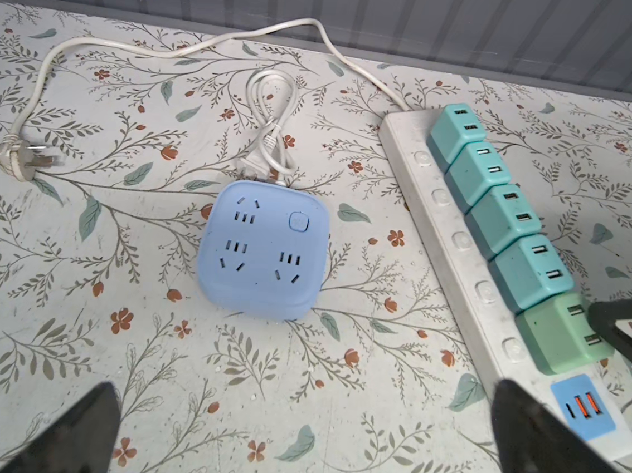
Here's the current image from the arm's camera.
From the camera's view, is it untrue that the blue socket block at (261, 253) is not to the right of the green plug at (548, 338)?
a) yes
b) no
b
If this photo were mirrored horizontally, which would appear on the right, the blue socket block at (261, 253) or the green plug at (548, 338)?
a) the green plug
b) the blue socket block
b
